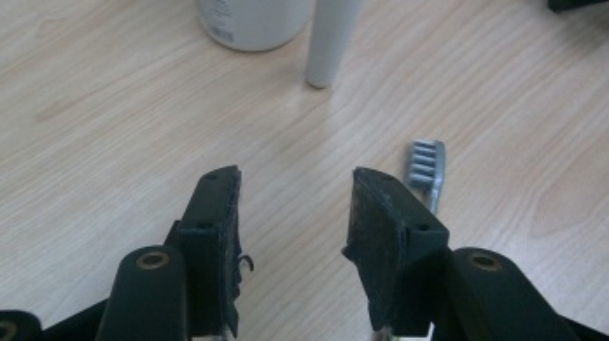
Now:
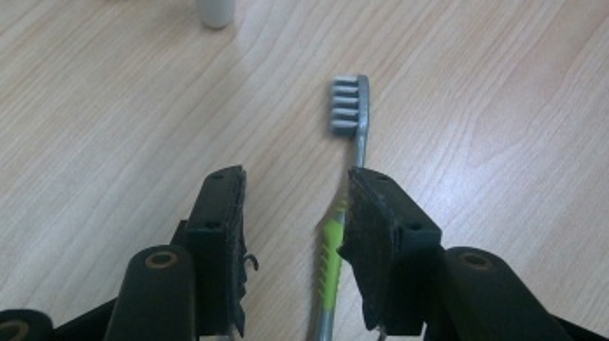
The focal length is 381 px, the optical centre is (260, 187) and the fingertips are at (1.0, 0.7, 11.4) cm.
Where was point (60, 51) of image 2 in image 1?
[187, 86]
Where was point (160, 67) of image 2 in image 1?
[265, 110]
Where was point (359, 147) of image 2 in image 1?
[432, 199]
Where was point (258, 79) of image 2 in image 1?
[346, 132]
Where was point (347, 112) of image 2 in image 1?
[424, 168]
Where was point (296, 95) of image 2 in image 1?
[378, 150]
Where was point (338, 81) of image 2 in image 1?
[418, 142]
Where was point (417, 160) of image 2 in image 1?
[483, 222]
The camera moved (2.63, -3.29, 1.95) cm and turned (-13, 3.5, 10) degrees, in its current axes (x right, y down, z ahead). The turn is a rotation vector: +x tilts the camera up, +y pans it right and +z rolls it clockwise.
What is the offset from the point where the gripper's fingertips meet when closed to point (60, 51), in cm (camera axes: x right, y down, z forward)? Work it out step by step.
In image 1: (187, 86)
Lens distortion: small
Without the rotation = (187, 86) rotated by (13, -3.5, -10) degrees = (129, 2)
Parallax in x = 129 - 60 = 69 px
Pixels from centre = 129 - 260 = -131 px
Depth = (focal length * move right - pixels from centre * move ahead) / parallax = (381 * 2.63 - (-131) * 1.95) / 69 = (1002.03 - (-255.45)) / 69 = 1257.48 / 69 = 18.2 cm
Right of the camera = (x - centre x) * depth / focal length = (60 - 260) * 18.2 / 381 = -9.6 cm
Down from the camera = (y - centre y) * depth / focal length = (51 - 187) * 18.2 / 381 = -6.5 cm
Offset = (right, down, depth) - fingertips = (-9.6, -6.5, 18.2) - (1.0, 0.7, 11.4) = (-10.6, -7.2, 6.8) cm
Between the fingers? no
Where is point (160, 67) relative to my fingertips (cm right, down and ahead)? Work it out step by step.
In image 1: (265, 110)
Lens distortion: small
Without the rotation = (265, 110) rotated by (13, -3.5, -10) degrees = (219, 17)
Parallax in x = 219 - 160 = 59 px
Pixels from centre = 219 - 260 = -41 px
Depth = (focal length * move right - pixels from centre * move ahead) / parallax = (381 * 2.63 - (-41) * 1.95) / 59 = (1002.03 - (-79.95)) / 59 = 1081.98 / 59 = 18.3 cm
Right of the camera = (x - centre x) * depth / focal length = (160 - 260) * 18.3 / 381 = -4.8 cm
Down from the camera = (y - centre y) * depth / focal length = (67 - 187) * 18.3 / 381 = -5.8 cm
Offset = (right, down, depth) - fingertips = (-4.8, -5.8, 18.3) - (1.0, 0.7, 11.4) = (-5.8, -6.5, 6.9) cm
Between the fingers? no
